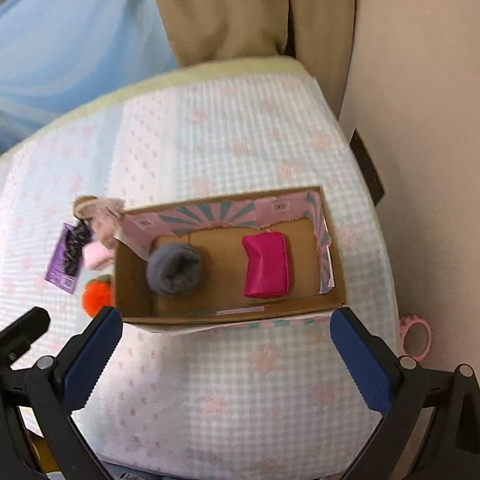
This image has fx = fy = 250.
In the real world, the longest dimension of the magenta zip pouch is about 101 mm.
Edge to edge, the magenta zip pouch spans 65 mm.
